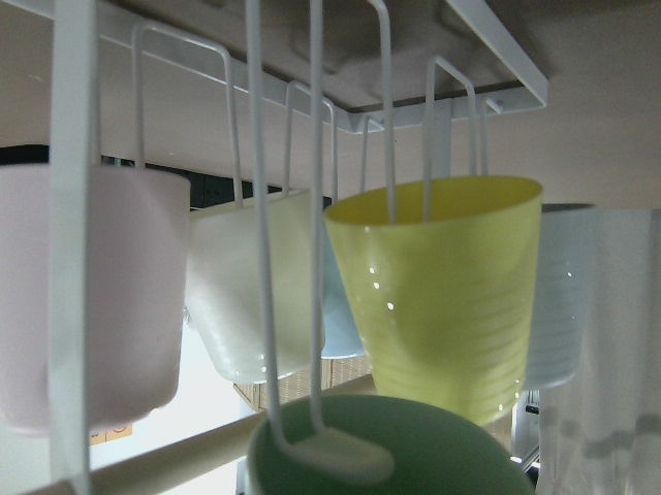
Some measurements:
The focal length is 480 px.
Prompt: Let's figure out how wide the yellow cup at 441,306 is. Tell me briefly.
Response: I'd put it at 6.7 centimetres.

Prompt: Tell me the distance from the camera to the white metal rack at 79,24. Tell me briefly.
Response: Somewhere near 13.0 centimetres.

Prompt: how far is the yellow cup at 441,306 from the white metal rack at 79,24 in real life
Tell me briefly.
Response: My estimate is 13.4 centimetres.

